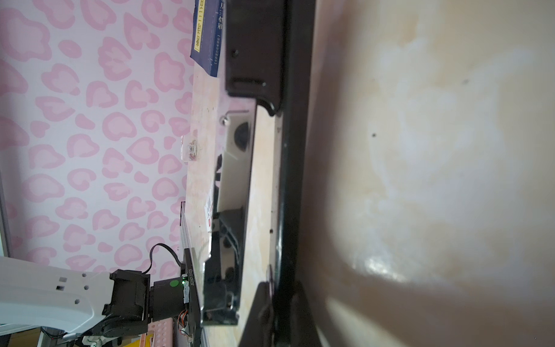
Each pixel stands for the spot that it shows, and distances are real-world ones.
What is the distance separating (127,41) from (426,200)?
0.68m

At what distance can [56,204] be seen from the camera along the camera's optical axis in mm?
534

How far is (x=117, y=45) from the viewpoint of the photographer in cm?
50.2

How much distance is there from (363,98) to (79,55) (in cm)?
67.2

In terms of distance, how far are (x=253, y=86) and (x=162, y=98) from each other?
60.4cm

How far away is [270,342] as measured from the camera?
69mm

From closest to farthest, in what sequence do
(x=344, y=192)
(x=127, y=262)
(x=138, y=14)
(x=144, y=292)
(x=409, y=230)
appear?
(x=409, y=230), (x=344, y=192), (x=144, y=292), (x=138, y=14), (x=127, y=262)

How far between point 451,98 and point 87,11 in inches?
27.57

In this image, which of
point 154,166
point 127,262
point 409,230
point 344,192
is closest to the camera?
point 409,230

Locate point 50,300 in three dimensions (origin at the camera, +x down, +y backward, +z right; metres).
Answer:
(0.147, -0.253, -0.282)

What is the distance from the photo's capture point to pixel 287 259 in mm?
83

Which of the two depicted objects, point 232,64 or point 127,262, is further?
point 127,262

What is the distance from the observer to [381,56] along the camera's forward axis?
0.07 metres

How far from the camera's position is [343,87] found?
7.9 cm

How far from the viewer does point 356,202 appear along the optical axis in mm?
75

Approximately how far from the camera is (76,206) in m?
0.55

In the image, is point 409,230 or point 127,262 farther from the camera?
point 127,262

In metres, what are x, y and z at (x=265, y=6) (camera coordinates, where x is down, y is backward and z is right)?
(-0.056, -0.074, -0.004)

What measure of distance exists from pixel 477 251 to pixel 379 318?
0.120 ft

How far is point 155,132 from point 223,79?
0.61 m

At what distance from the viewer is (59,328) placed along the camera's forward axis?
270 mm

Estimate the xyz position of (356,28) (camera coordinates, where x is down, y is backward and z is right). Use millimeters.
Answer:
(-49, -75, 29)

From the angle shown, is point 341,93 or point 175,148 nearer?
point 341,93
